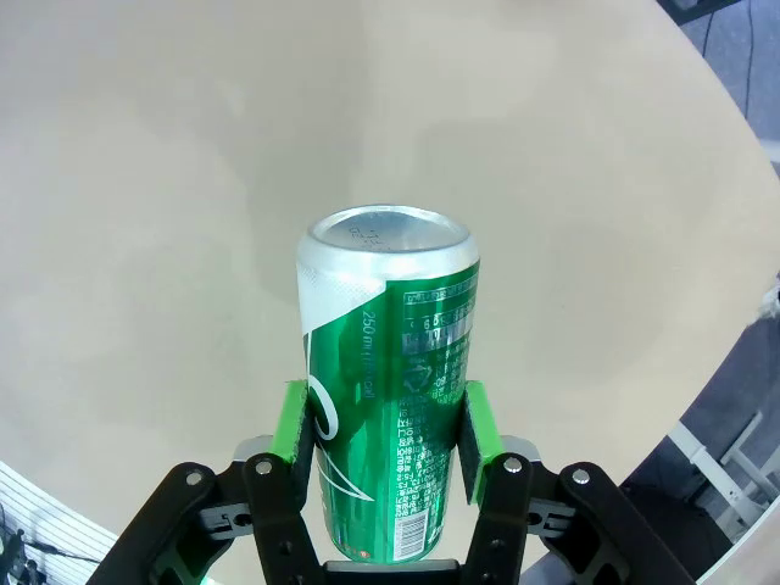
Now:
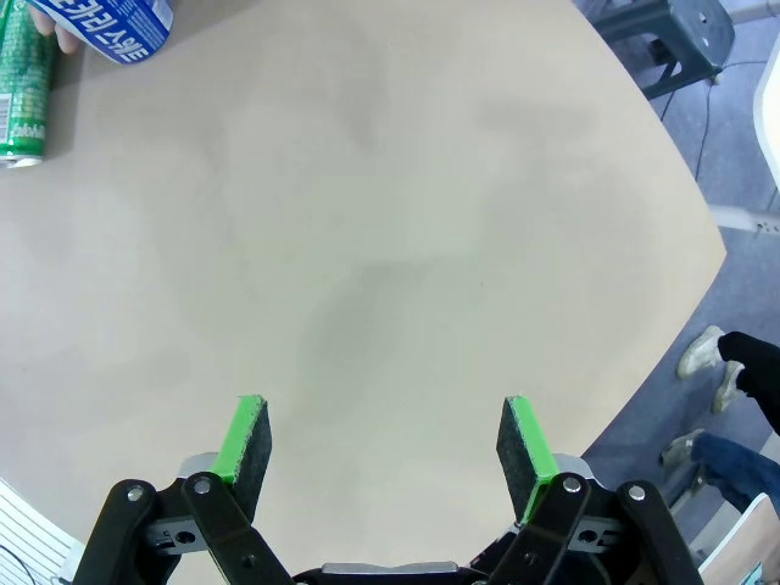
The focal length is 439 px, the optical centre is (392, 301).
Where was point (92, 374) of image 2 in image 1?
[181, 442]
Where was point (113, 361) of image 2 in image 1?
[201, 429]
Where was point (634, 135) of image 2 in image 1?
[708, 123]
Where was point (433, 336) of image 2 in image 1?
[515, 365]
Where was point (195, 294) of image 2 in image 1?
[272, 361]
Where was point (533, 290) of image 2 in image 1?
[612, 305]
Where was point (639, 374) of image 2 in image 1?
[714, 363]
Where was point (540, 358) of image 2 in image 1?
[620, 367]
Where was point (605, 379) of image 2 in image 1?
[682, 374]
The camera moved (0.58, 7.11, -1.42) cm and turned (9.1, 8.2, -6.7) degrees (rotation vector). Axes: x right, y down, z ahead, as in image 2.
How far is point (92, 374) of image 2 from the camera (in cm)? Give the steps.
In image 1: (181, 442)
Lens distortion: too large to triangulate
Depth by eye ≈ 24.9 cm
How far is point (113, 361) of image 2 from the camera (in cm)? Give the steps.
In image 1: (201, 429)
Lens distortion: too large to triangulate
Depth by eye ≈ 25.1 cm
